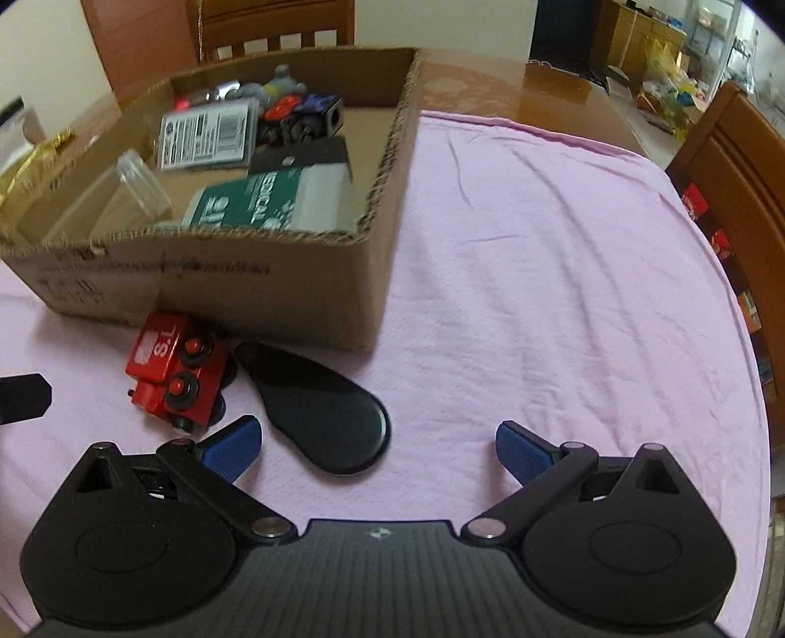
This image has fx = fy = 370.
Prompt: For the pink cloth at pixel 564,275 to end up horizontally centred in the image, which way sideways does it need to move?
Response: Left.

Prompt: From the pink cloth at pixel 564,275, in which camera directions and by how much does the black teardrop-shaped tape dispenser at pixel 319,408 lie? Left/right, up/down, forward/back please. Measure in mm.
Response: Left: 136 mm, down: 68 mm, back: 38 mm.

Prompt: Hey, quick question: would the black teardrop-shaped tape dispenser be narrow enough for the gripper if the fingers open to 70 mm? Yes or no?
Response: Yes.

